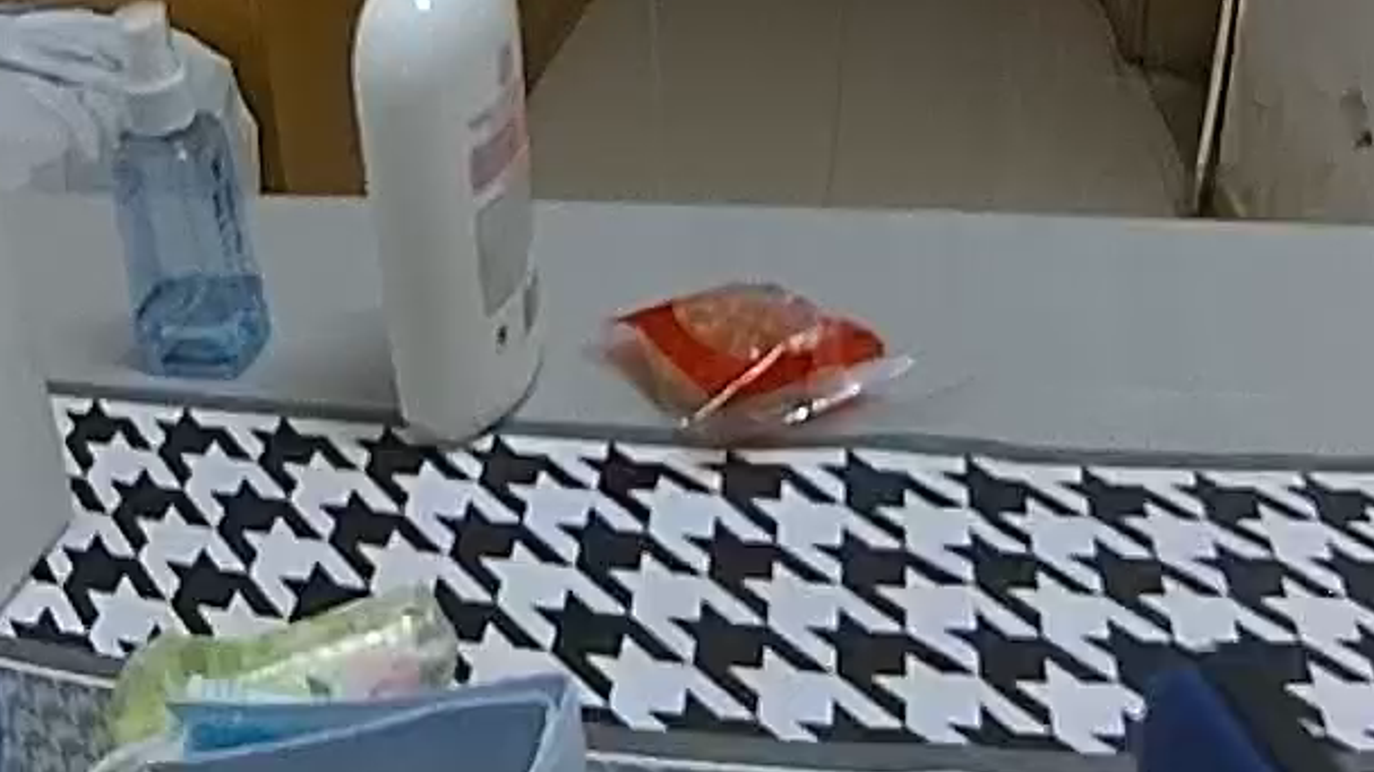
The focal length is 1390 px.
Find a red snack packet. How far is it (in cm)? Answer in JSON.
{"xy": [748, 347], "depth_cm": 42.7}
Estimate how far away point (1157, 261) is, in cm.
50.1
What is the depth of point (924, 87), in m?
2.70
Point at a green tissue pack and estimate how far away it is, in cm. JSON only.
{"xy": [318, 655], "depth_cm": 30.1}
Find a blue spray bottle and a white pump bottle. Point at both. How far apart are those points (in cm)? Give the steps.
Blue spray bottle: at (177, 218), depth ≈ 45.5 cm
White pump bottle: at (440, 189), depth ≈ 39.2 cm
Offset across the image ≈ 9.5 cm
Depth offset = 45.5 - 39.2 = 6.3 cm
Distance = sqrt(offset across the image^2 + depth offset^2) = sqrt(9.5^2 + 6.3^2) = 11.4 cm
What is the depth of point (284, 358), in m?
0.48
